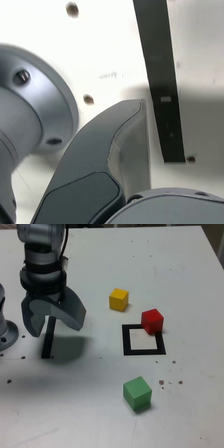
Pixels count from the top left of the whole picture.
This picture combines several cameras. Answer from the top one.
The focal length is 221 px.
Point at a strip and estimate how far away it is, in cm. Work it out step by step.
Position in the image: (162, 82)
Opposite edges: (147, 76), (174, 71)
Size in pixels = √((174 − 147)² + (76 − 71)²) = 27 px
Real size ≈ 2.0 cm
Depth = focal length × real size ÷ size in pixels = 221 × 2.0 ÷ 27 = 16.4 cm
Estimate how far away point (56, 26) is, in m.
0.149
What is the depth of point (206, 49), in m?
0.141
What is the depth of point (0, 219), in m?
0.142
